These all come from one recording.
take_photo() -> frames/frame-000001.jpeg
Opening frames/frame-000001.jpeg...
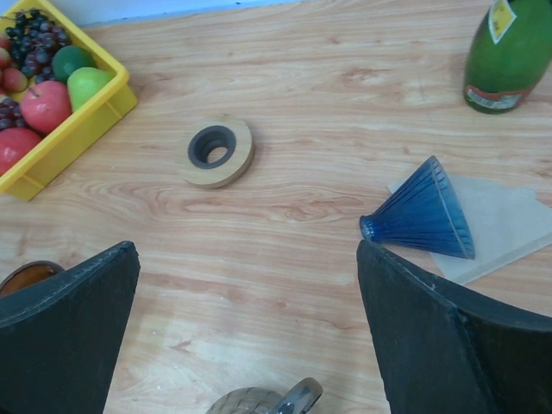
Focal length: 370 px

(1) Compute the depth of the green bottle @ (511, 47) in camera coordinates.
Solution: The distance between the camera and the green bottle @ (511, 47) comes out to 32.8 cm.
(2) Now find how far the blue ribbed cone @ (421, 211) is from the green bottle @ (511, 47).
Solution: Between the green bottle @ (511, 47) and the blue ribbed cone @ (421, 211), the distance is 16.1 cm.
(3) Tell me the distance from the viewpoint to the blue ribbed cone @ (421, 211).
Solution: The depth of the blue ribbed cone @ (421, 211) is 31.7 cm.
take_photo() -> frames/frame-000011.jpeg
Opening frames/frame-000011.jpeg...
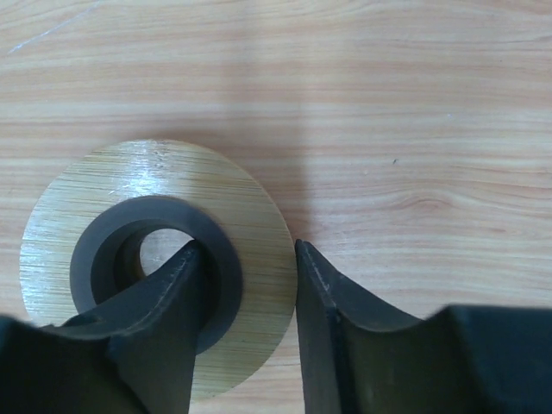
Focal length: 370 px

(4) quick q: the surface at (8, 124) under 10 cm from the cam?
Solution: No.
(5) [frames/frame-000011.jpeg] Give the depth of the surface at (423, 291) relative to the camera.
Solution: The distance from the camera to the surface at (423, 291) is 15.9 cm.
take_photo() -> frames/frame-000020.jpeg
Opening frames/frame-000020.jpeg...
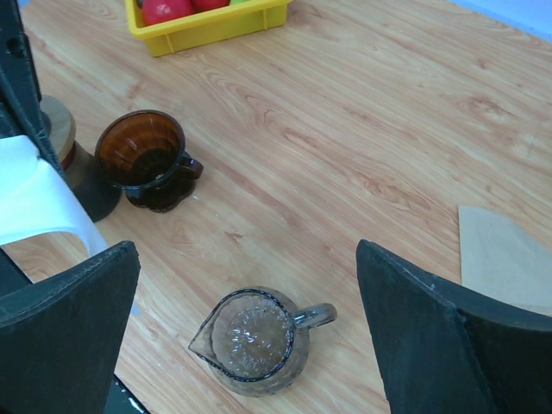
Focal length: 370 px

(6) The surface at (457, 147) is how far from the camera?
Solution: The surface at (457, 147) has a depth from the camera of 49.0 cm.
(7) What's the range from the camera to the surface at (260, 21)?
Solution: The surface at (260, 21) has a depth from the camera of 56.0 cm.
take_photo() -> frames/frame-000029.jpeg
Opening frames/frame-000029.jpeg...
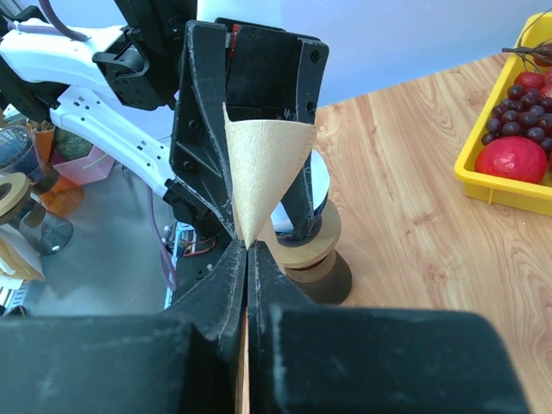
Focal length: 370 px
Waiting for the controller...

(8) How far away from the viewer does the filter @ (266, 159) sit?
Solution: The depth at the filter @ (266, 159) is 12.8 cm.
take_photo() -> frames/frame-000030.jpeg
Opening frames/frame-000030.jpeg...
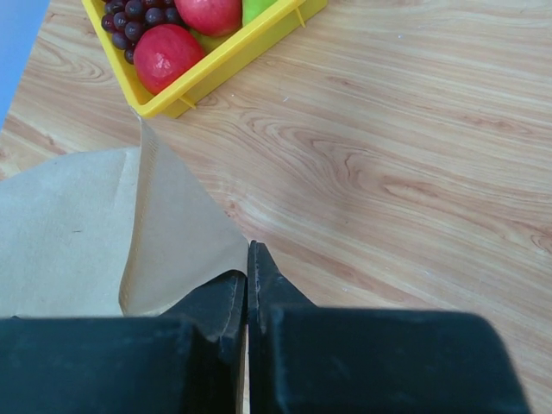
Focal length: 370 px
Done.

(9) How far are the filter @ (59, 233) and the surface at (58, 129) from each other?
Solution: The real-world distance between the filter @ (59, 233) and the surface at (58, 129) is approximately 46.6 cm.
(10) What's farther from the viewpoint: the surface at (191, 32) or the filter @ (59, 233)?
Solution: Comparing the surface at (191, 32) with the filter @ (59, 233), the object at greater depth is the surface at (191, 32).
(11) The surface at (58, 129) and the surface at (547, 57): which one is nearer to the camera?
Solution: From the camera's viewpoint, the closer of the surface at (58, 129) and the surface at (547, 57) is the surface at (547, 57).
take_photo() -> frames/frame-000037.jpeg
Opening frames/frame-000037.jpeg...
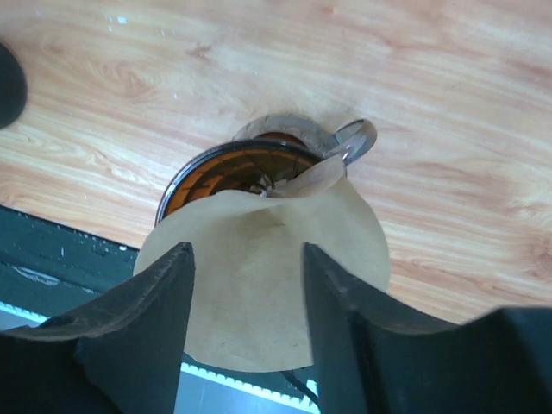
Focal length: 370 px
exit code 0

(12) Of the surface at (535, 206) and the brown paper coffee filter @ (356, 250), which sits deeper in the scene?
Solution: Seen from the camera, of the surface at (535, 206) and the brown paper coffee filter @ (356, 250) the further one is the surface at (535, 206).
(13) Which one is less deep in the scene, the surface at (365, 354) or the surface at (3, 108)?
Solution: Out of the surface at (365, 354) and the surface at (3, 108), closest to the camera is the surface at (365, 354).
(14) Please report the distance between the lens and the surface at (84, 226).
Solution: The distance between the lens and the surface at (84, 226) is 37.4 cm.
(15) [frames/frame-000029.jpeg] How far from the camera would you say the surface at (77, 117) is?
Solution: By my estimate, the surface at (77, 117) is 48.8 cm from the camera.
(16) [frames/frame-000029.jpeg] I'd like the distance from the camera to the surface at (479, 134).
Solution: From the lens, the surface at (479, 134) is about 53.4 cm away.
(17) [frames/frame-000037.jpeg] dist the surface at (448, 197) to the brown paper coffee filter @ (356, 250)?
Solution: distance from the surface at (448, 197) to the brown paper coffee filter @ (356, 250) is roughly 22.7 cm
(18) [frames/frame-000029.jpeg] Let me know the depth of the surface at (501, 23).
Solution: From the lens, the surface at (501, 23) is about 71.7 cm away.
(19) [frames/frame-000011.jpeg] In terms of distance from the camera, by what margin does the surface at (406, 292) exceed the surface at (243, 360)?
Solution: Relative to the surface at (243, 360), the surface at (406, 292) is further back by 2.6 cm.
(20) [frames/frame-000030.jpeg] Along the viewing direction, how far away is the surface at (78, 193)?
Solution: The z-distance from the camera to the surface at (78, 193) is 11.9 cm.
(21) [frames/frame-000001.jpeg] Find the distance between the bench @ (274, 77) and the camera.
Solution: In camera coordinates, the bench @ (274, 77) has a depth of 49.9 cm.
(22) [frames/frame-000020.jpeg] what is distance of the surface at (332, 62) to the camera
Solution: The distance from the camera to the surface at (332, 62) is 55.2 cm.
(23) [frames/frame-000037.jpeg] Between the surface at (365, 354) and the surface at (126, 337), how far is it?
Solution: The actual distance between the surface at (126, 337) and the surface at (365, 354) is close to 4.3 cm.
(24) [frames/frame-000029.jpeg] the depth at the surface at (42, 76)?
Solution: The surface at (42, 76) appears at a camera distance of 42.1 cm.
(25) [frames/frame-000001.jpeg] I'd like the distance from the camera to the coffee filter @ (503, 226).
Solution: Looking through the camera, the coffee filter @ (503, 226) is about 35.3 cm away.
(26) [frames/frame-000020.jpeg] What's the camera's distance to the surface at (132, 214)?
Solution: The depth at the surface at (132, 214) is 46.5 cm.
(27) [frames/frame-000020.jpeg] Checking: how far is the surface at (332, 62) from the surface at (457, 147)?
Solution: The distance from the surface at (332, 62) to the surface at (457, 147) is 21.2 cm.
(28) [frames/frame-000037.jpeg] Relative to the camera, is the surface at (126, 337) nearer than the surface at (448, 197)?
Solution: Yes.
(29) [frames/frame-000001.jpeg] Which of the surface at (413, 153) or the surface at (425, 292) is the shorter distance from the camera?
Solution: Of the surface at (413, 153) and the surface at (425, 292), the one in front from the camera's view is the surface at (425, 292).
